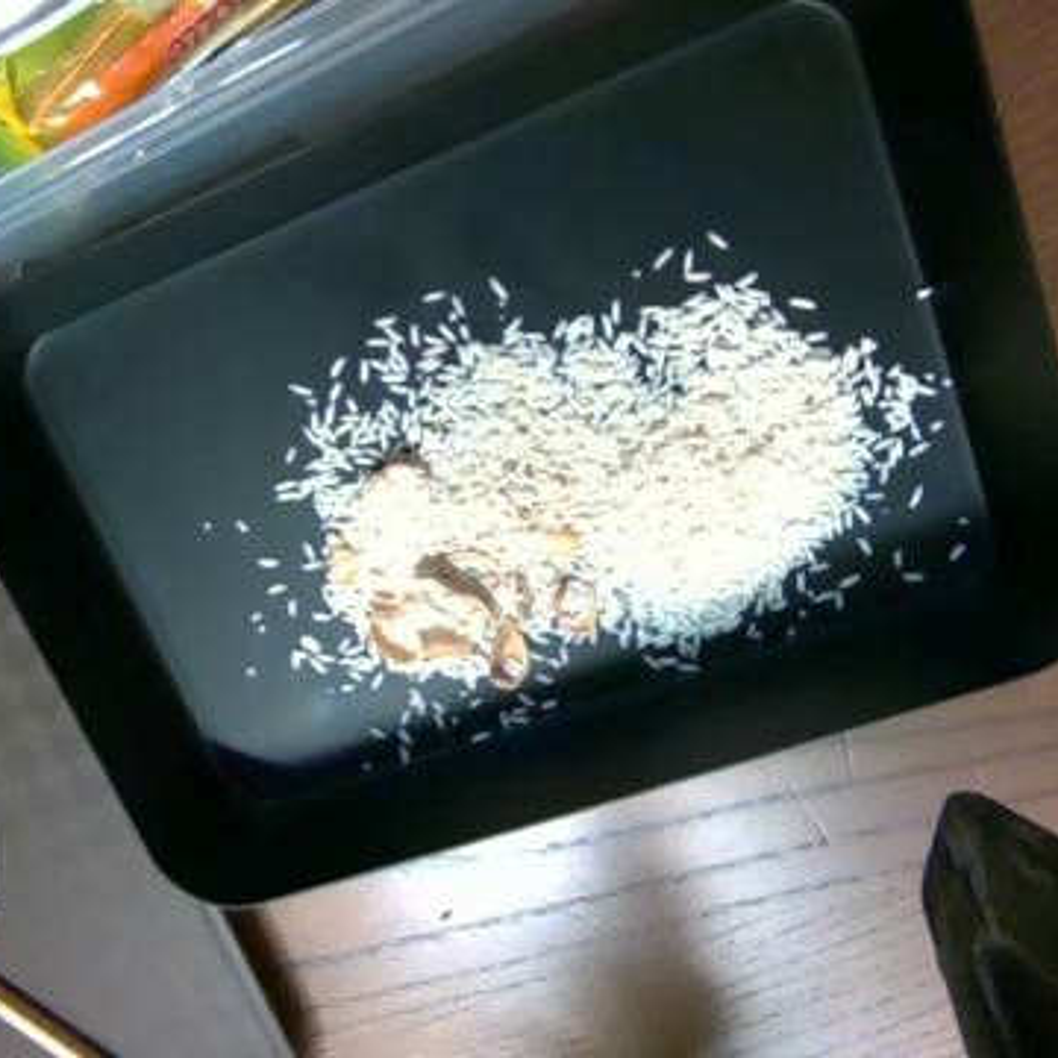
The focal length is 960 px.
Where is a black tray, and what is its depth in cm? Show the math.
Position in the image: (762, 121)
Edges: (7, 580), (1032, 272)
Size in pixels = √((1032 − 7)² + (580 − 272)²) = 1070 px
Real size ≈ 27.4 cm
Depth = focal length × real size ÷ size in pixels = 960 × 27.4 ÷ 1070 = 24.6 cm
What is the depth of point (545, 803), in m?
0.28
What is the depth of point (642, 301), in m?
0.26
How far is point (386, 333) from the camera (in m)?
0.27
